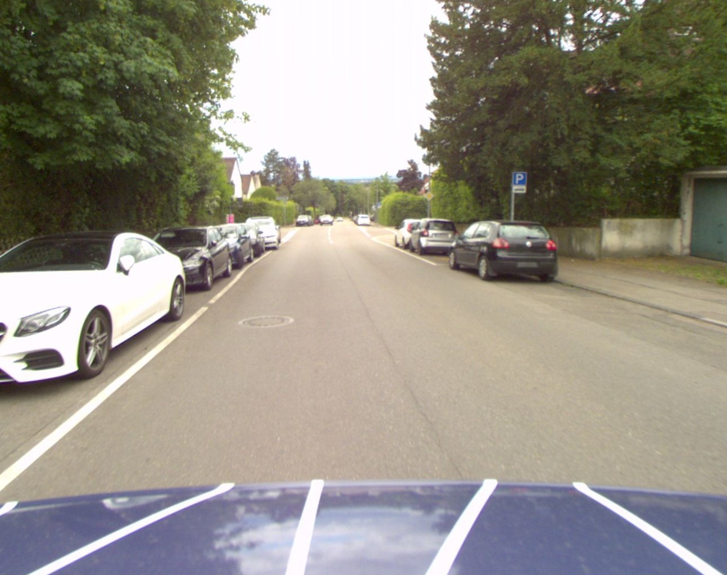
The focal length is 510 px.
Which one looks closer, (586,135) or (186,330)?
(186,330)

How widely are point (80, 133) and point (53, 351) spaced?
19.5 ft

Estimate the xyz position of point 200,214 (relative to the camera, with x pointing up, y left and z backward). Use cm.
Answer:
(366, 835, -2491)

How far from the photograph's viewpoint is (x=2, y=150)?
8.54 meters

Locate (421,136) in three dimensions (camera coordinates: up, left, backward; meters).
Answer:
(6.83, -2.48, -22.64)

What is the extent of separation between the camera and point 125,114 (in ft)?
35.0

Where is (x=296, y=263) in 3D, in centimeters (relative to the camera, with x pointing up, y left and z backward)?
(92, 251, -1829)

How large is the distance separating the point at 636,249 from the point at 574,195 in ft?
8.07

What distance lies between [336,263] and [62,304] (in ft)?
42.1

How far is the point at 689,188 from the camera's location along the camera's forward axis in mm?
16229

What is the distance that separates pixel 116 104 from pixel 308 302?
6034mm

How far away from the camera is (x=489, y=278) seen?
12.6 m

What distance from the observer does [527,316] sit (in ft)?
29.3

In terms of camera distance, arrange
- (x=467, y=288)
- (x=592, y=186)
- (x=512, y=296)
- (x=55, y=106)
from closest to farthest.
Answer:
(x=55, y=106)
(x=512, y=296)
(x=467, y=288)
(x=592, y=186)

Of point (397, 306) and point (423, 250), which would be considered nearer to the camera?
point (397, 306)

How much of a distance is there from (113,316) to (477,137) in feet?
51.1

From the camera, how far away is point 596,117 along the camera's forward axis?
51.0ft

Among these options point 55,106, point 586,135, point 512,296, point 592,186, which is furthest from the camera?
point 586,135

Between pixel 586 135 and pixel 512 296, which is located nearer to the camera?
pixel 512 296

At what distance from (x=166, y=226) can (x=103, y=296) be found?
15.1 metres

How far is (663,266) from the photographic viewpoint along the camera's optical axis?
50.5ft

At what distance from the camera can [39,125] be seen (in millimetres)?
8880

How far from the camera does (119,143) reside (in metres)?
10.3
